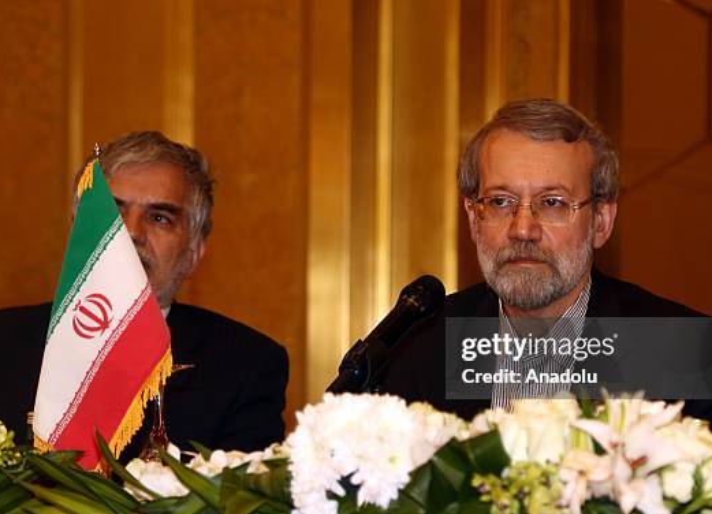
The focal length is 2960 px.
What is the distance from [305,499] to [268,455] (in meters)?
0.26

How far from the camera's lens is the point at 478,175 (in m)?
5.35

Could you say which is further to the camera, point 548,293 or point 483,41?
point 483,41

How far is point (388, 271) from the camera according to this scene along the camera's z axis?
787cm

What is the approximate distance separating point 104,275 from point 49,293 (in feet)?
12.6

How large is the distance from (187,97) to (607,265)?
1.25 metres

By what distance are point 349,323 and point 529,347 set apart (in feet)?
8.33

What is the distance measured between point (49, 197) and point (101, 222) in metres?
3.87

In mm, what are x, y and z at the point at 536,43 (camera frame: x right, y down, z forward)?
(475, -563, 7783)

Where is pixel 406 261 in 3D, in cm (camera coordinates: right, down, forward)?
(13, 1, 785)

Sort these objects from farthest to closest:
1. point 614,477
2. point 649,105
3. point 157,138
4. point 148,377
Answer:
point 649,105
point 157,138
point 148,377
point 614,477

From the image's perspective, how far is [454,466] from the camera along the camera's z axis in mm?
2685

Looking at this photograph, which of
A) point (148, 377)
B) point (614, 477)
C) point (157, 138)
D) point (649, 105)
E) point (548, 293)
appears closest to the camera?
point (614, 477)

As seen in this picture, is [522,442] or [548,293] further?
[548,293]

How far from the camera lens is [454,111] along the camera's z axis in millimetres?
7823

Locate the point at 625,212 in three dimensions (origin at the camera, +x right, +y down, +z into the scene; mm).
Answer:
(715, -118, 7848)

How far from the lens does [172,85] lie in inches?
319

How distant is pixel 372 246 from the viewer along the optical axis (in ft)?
25.9

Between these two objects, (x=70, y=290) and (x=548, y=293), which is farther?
(x=548, y=293)

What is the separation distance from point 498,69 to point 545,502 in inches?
207

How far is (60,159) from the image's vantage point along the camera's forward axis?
8.21 metres

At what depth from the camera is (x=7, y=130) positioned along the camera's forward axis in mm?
8247

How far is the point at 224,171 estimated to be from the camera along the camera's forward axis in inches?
314
